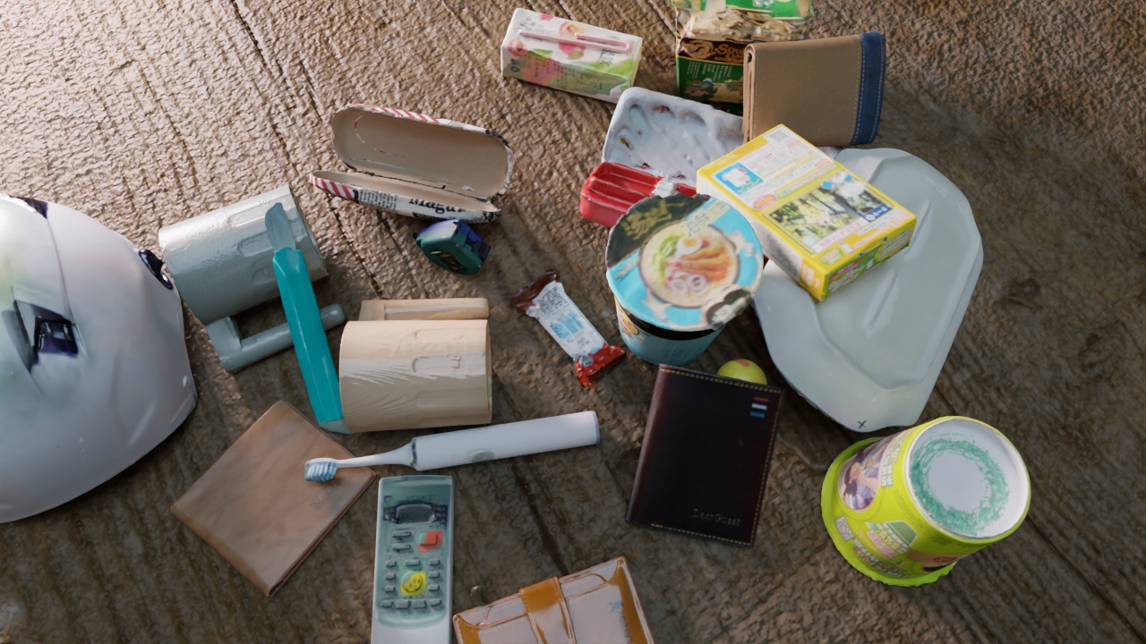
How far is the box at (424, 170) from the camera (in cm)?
68.5
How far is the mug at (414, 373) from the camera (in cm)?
63.1
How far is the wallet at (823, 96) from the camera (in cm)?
66.7
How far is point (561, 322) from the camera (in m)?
0.648
